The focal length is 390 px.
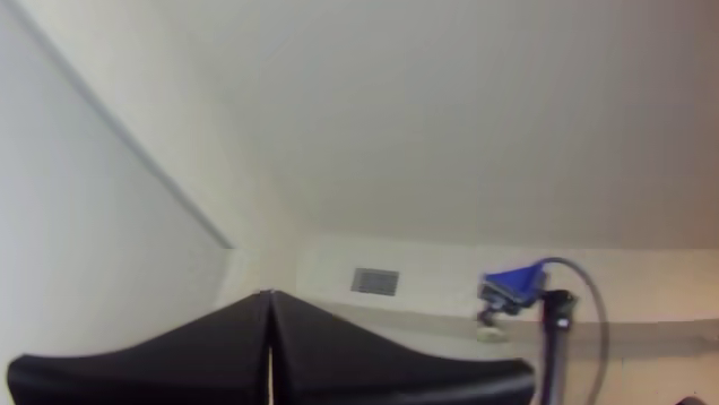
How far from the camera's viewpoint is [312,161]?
1575 millimetres

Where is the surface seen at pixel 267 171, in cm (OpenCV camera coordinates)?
(-39.5, -13.5, 164.6)

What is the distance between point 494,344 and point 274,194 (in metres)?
1.416

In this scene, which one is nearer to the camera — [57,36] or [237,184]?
[57,36]

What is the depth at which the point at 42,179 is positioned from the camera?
655mm

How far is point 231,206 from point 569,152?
127.2 centimetres

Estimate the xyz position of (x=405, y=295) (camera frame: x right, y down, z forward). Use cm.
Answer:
(23.0, 44.1, 183.2)

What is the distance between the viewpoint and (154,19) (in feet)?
3.159

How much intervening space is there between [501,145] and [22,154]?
4.659 ft

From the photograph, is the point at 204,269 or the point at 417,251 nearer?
the point at 204,269

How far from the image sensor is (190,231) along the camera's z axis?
1.176 meters

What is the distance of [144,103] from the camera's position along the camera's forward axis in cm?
95.7

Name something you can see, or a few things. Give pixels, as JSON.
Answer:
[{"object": "dark pole", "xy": [554, 351]}]

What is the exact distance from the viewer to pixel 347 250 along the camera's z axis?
6.630 ft

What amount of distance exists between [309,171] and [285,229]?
348mm

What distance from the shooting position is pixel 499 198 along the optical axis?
155.6 centimetres

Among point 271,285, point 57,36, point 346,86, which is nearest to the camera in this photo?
point 57,36

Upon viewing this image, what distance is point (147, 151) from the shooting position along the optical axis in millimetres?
976
